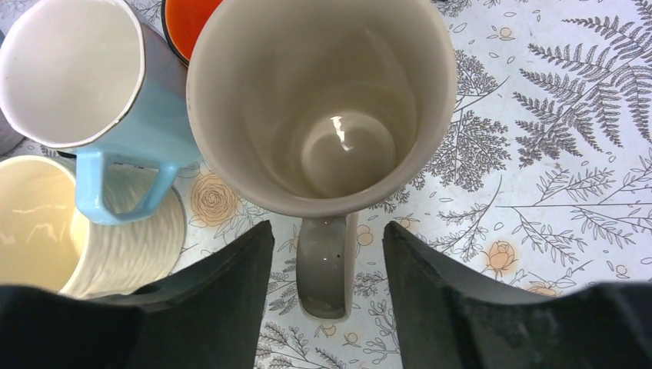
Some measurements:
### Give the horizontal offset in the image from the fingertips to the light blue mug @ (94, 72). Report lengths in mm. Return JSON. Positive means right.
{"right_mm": -135}

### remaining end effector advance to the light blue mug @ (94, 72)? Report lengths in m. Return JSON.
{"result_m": 0.091}

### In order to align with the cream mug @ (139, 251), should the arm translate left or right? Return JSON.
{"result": "left"}

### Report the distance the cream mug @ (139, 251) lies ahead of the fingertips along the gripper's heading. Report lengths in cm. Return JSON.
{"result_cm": 2.3}

